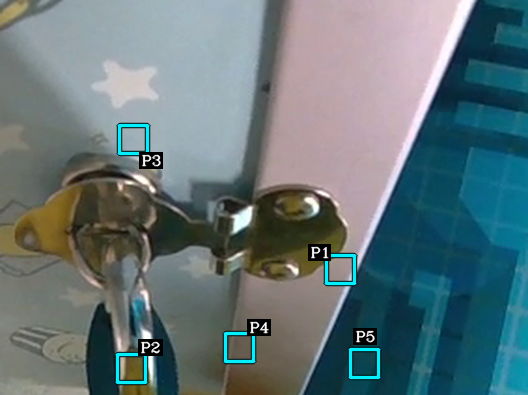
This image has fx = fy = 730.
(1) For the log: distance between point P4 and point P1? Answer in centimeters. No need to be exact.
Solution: The vector from point P4 to point P1 has a length of 3 centimetres.
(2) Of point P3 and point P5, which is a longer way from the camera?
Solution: Comparing point P3 with point P5, the object at greater depth is point P5.
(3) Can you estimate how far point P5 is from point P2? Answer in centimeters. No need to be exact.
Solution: The Euclidean distance from point P2 to point P5 measures 66 centimetres.
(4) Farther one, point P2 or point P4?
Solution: When point P2 and point P4 are compared by camera distance, the farther is point P4.
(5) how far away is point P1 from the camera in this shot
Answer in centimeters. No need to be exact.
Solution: The estimated depth of point P1 from the camera is 9 centimetres.
